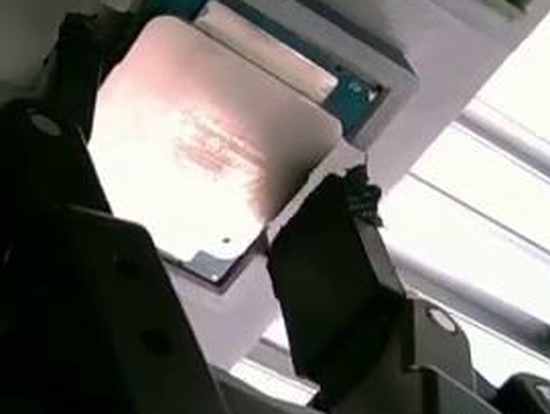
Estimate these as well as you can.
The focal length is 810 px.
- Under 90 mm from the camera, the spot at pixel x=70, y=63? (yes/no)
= No.
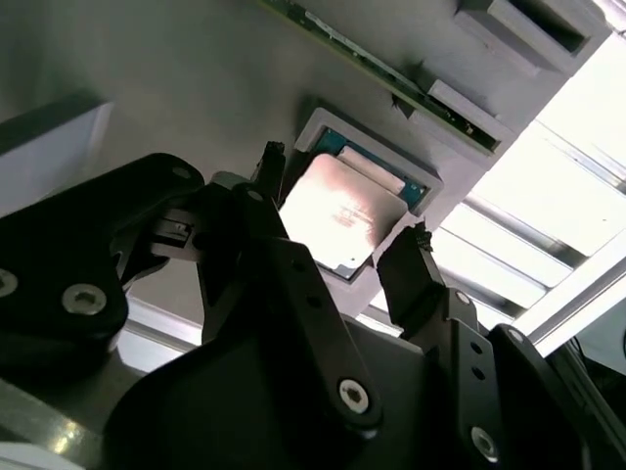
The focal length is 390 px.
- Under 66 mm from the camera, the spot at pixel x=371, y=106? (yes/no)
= No.
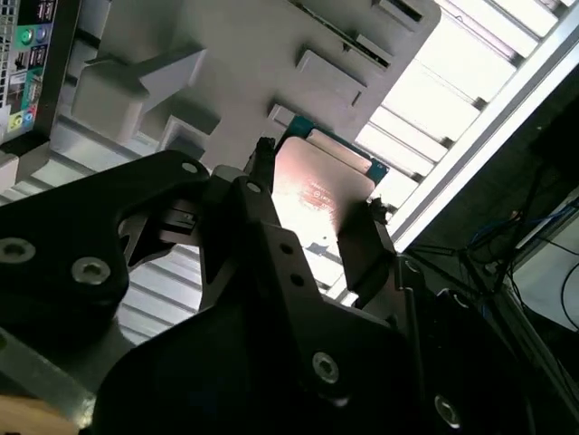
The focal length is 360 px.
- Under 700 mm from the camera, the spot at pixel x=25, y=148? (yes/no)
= Yes.
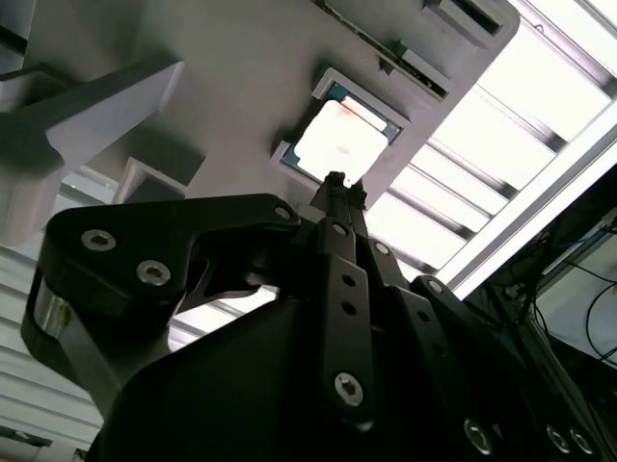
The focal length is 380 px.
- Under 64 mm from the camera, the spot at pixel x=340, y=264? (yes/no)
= No.
